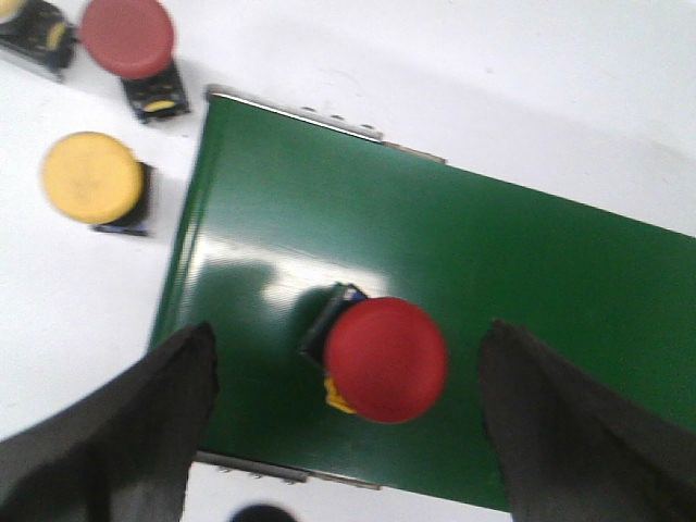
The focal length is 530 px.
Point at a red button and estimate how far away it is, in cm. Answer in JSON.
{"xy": [386, 359], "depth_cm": 16.3}
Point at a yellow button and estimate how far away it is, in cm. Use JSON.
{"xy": [91, 178], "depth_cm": 22.0}
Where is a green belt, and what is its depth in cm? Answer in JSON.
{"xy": [512, 261], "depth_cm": 25.4}
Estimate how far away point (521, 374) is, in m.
0.103
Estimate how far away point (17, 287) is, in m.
0.277
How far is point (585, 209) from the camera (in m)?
0.262
